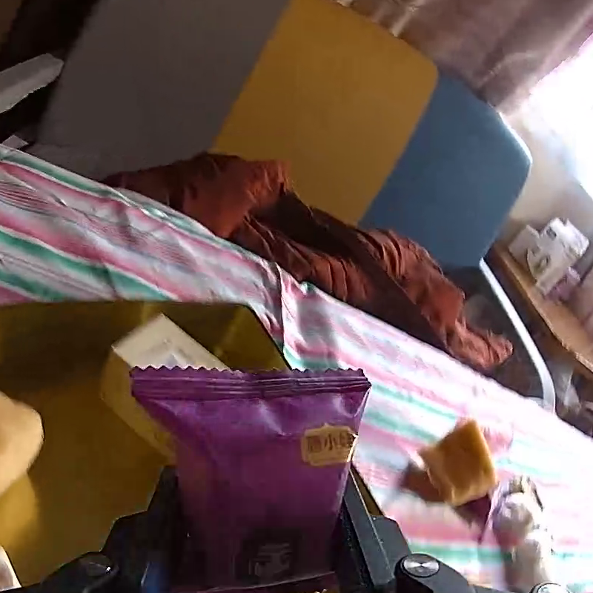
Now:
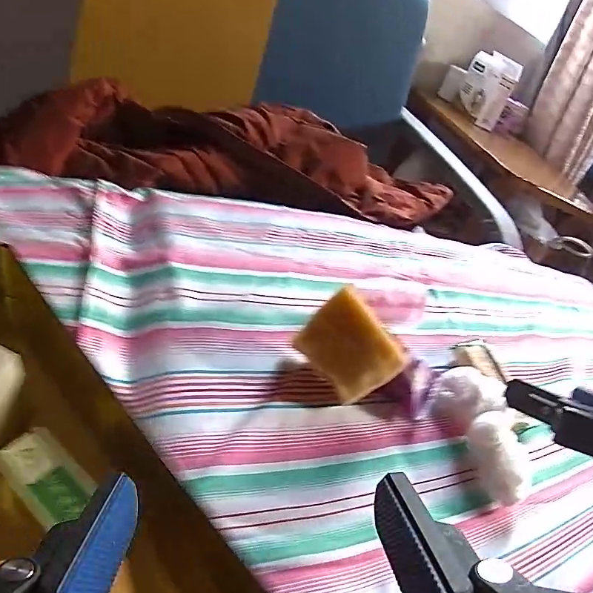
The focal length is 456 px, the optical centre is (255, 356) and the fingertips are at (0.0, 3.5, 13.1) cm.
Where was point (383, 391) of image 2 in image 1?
[474, 501]
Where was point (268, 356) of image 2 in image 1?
[401, 456]
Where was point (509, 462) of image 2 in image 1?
[544, 571]
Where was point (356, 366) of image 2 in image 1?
[467, 478]
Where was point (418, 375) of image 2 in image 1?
[495, 495]
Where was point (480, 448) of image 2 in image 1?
[525, 557]
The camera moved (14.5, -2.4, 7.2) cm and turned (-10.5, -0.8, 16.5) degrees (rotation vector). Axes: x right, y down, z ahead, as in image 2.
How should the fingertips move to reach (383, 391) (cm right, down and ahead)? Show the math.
In image 1: (474, 501)
Lens distortion: too large to triangulate
Depth by eye ≈ 35.7 cm
Right of the camera ≈ 10.3 cm
Down from the camera ≈ 2.9 cm
Offset = (right, down, depth) - fingertips = (10.3, 2.9, 35.7) - (0.0, 3.5, 13.1) = (10.3, -0.6, 22.6) cm
Between the fingers? no
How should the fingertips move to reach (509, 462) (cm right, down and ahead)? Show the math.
In image 1: (544, 571)
Lens distortion: too large to triangulate
Depth by eye ≈ 30.5 cm
Right of the camera ≈ 19.5 cm
Down from the camera ≈ 8.2 cm
Offset = (right, down, depth) - fingertips = (19.5, 8.2, 30.5) - (0.0, 3.5, 13.1) = (19.5, 4.7, 17.4) cm
Between the fingers? no
